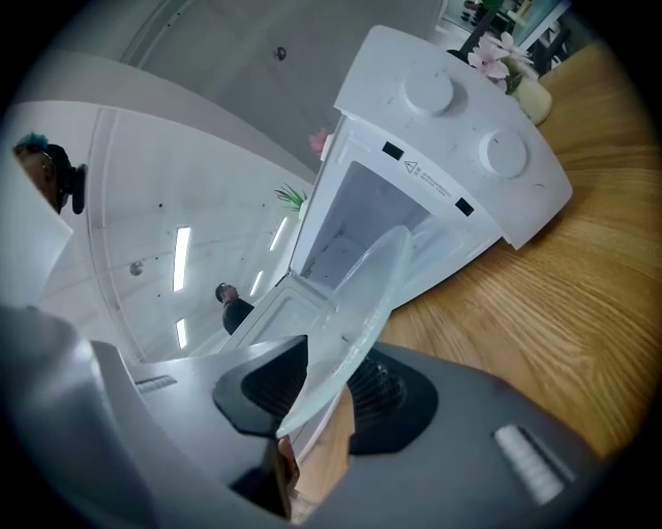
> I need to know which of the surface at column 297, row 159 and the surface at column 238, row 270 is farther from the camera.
the surface at column 238, row 270
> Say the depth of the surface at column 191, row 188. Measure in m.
1.96 m
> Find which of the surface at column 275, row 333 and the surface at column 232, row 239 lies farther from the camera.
the surface at column 232, row 239
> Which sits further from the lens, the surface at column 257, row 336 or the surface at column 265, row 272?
the surface at column 265, row 272
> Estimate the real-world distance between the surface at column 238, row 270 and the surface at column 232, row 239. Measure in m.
1.31 m
